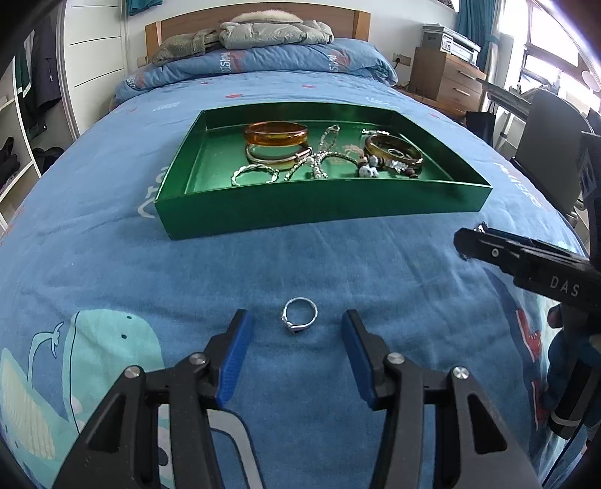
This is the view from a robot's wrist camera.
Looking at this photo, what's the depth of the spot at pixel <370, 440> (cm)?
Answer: Roughly 8.1 centimeters.
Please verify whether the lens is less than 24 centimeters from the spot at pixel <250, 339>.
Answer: Yes.
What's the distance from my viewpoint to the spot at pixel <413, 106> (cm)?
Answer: Roughly 54.8 centimeters.
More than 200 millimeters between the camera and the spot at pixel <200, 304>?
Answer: No.
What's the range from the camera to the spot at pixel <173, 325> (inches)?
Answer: Roughly 4.4 inches.
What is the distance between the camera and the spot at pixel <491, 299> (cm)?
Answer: Roughly 12.4 centimeters.
